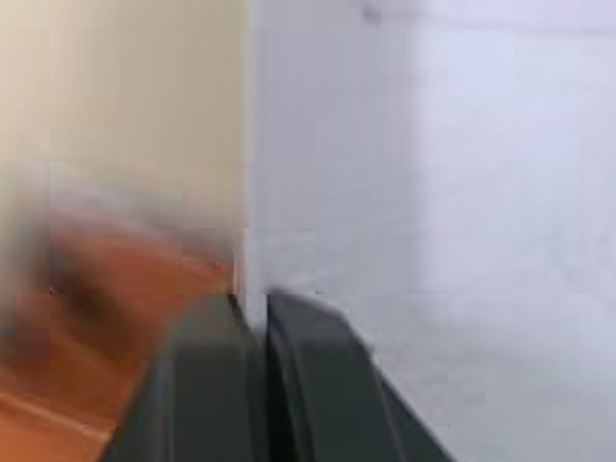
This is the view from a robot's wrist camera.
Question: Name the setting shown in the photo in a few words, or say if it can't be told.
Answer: Can't be told; too close and blurry

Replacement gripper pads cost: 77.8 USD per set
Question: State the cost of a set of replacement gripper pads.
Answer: 77.8 USD

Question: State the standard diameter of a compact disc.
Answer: 12 centimetres

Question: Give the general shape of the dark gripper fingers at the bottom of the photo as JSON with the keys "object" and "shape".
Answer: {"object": "gripper fingers", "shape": "tapered, narrower toward the top"}

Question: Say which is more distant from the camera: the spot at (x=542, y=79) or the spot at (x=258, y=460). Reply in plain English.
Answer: Out of the spot at (x=542, y=79) and the spot at (x=258, y=460), the one further from the camera is the spot at (x=542, y=79).

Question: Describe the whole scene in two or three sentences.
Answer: A dark gripper reaches up from the bottom of a very blurry close-up view. A large, pale, whitish surface fills the right side, while the left side shows a cream area above an orange-brown one. Little fine detail can be made out.

